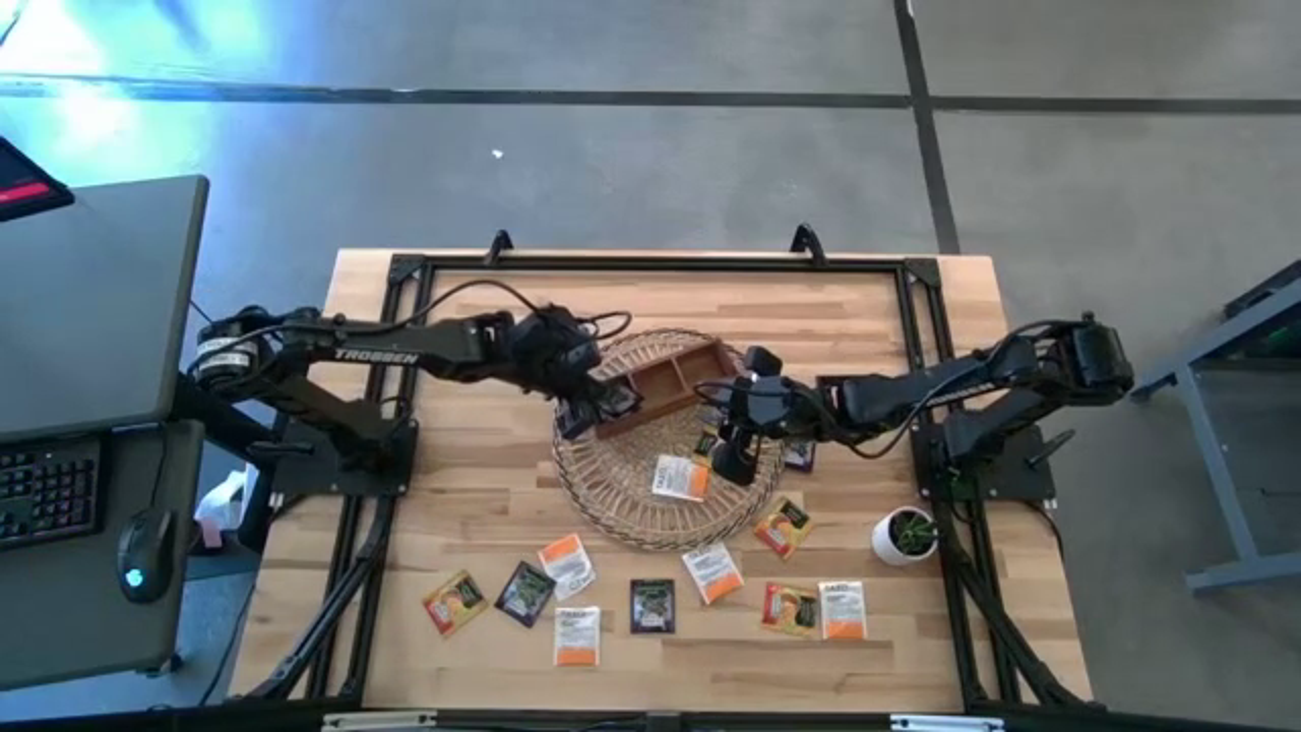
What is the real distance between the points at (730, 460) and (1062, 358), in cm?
40.1
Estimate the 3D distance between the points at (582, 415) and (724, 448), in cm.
19.7
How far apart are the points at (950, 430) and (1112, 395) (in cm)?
26.5
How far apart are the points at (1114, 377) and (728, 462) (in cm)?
43.9
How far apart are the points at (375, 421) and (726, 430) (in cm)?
49.9
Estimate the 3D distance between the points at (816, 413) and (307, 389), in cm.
62.8
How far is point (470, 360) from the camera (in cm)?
77.7
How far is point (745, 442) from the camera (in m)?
0.894
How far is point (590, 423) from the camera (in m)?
0.879
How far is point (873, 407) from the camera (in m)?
0.773
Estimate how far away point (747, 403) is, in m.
0.848
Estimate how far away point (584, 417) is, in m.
0.873
